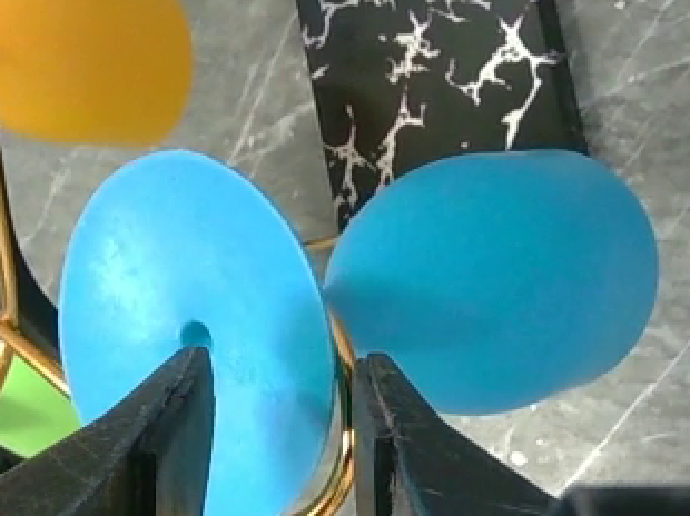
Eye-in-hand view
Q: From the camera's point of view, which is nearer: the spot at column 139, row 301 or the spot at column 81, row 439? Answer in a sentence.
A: The spot at column 81, row 439 is nearer.
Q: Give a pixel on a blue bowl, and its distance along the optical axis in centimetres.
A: column 499, row 279, 21.6 centimetres
